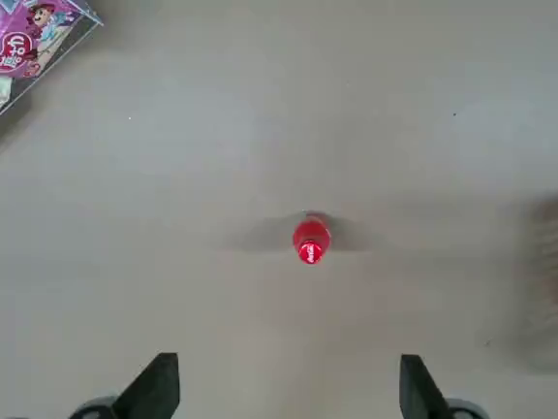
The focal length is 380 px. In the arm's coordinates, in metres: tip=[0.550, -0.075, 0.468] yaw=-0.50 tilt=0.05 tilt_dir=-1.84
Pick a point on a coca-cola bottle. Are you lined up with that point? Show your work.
Coca-cola bottle: at (310, 240)
Where the gripper would land: (307, 229)
Gap right in the picture ≈ 0.005 m
Gap up in the picture ≈ -0.007 m
Picture right, in the arm's axes = (cos(yaw), sin(yaw)) = (cos(-0.50), sin(-0.50)) = (0.878, -0.479)
Picture up, in the arm's axes = (-sin(yaw), cos(yaw)) = (0.479, 0.878)
Move = gap right × picture right + gap up × picture up = 0.005 × (0.878, -0.479) + (-0.007) × (0.479, 0.878) = (0.001, -0.009) m
Goal = tip + move = (0.550, -0.075) + (0.001, -0.009) = (0.551, -0.084) m
Length of the move = √(0.001² + (-0.009)²) = 0.009 m
Lined up (within 0.02 m)? 0.009 < 0.02, so yes
